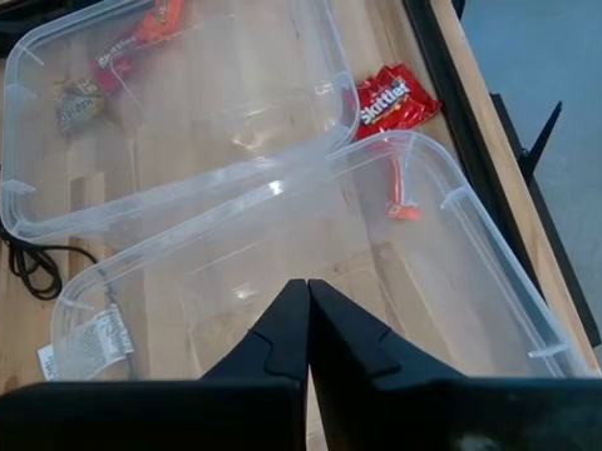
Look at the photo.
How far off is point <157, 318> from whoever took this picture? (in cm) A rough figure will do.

about 38 cm

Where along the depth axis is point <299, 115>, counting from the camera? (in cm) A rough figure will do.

about 42 cm

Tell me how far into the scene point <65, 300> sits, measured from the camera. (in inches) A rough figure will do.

about 16 in

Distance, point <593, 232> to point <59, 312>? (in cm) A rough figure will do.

about 129 cm

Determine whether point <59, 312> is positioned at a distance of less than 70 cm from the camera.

yes

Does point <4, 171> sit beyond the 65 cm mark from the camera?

no

